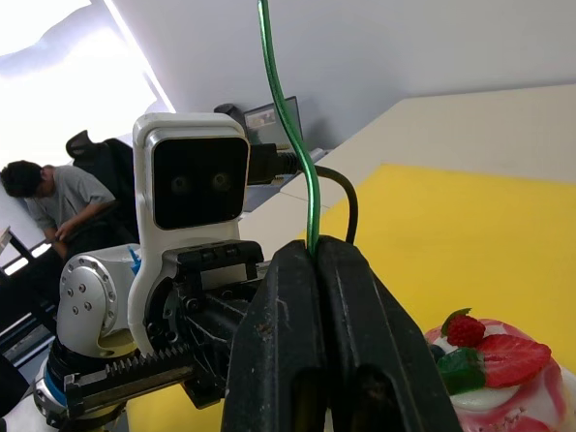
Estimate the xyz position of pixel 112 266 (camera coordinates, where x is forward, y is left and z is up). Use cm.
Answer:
(22.5, 10.6, -3.1)

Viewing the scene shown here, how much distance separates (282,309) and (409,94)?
87.0 centimetres

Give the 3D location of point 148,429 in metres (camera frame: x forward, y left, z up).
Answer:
(0.368, 0.138, -0.211)

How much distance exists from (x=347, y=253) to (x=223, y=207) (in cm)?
10.0

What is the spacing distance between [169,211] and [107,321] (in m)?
0.115

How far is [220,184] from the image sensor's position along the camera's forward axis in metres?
0.166

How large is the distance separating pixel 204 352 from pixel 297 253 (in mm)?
70

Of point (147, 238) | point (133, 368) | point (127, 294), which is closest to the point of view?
point (133, 368)

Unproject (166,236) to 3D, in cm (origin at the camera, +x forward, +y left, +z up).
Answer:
(16.8, 5.4, -0.9)

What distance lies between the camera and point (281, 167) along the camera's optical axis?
190mm

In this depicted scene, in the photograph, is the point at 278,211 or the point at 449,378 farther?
the point at 278,211

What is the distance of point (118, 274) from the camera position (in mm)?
224

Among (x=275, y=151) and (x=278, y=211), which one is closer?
(x=275, y=151)

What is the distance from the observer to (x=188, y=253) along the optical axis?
6.03 inches

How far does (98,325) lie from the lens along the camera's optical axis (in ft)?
0.758

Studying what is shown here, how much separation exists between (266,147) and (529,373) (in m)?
0.162

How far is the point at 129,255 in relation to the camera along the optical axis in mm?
237

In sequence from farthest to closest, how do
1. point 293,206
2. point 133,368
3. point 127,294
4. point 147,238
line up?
point 293,206, point 127,294, point 147,238, point 133,368

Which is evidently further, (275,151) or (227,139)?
(275,151)

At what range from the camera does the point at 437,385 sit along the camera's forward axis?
0.058m

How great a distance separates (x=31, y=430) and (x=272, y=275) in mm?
298

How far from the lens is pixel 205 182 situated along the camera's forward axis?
16.2cm

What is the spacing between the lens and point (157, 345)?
15.9 cm
